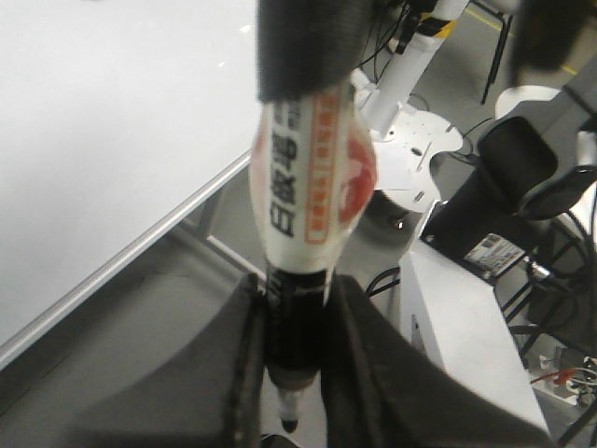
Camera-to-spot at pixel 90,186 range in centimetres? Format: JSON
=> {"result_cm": 41.7}
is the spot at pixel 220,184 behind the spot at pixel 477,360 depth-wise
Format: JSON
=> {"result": true}
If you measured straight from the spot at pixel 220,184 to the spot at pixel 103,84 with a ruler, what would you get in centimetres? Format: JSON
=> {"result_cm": 19.5}
